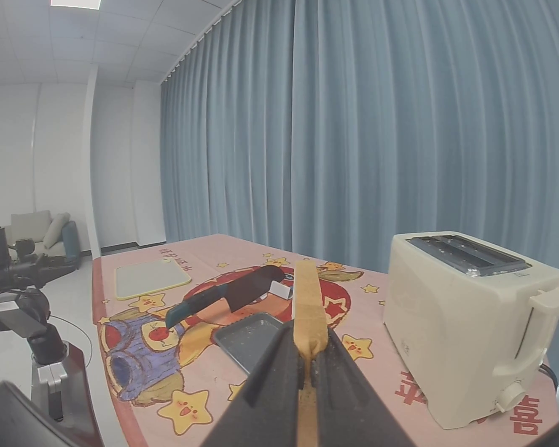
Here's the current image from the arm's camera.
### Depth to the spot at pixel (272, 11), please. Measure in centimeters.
Roughly 125.9 cm.

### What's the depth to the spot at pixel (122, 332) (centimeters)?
About 33.4 cm from the camera.

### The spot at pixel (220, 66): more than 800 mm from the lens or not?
Yes

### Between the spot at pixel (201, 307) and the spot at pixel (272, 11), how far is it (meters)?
About 1.985 m apart.

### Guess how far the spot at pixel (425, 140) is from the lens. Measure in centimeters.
The camera is 78.0 cm from the spot at pixel (425, 140).

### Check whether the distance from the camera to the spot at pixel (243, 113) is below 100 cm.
No

